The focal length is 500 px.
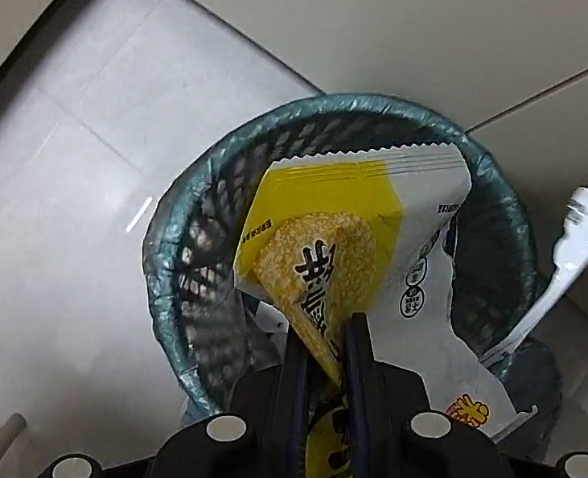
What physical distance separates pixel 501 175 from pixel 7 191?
57.0 centimetres

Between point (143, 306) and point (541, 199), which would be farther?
point (143, 306)

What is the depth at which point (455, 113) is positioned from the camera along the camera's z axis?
338 millimetres

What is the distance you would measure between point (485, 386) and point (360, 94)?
0.26 metres

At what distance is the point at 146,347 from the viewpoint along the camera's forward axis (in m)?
0.58

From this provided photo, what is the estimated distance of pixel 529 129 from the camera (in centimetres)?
28.3

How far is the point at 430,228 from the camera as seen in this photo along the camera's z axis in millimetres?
128

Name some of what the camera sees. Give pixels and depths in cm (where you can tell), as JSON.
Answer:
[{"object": "yellow-and-white crinkled snack wrapper", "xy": [353, 253], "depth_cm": 11.9}, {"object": "mesh waste basket", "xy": [200, 253]}, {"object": "pale tiled floor", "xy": [31, 204], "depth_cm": 56.8}]

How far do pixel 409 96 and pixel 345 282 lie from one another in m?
0.28

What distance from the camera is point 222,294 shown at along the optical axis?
16.57 inches

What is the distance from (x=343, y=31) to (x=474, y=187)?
0.16m

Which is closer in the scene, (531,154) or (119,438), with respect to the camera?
(531,154)

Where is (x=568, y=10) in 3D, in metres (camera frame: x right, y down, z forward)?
(0.117, -0.097, 0.173)

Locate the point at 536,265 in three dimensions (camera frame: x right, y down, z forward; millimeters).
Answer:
(189, 22, 355)

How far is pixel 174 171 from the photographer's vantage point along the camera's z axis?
1.894 feet

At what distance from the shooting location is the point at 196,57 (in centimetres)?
57.4

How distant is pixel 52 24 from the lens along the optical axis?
55.8 centimetres

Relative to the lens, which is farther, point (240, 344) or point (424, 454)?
point (240, 344)
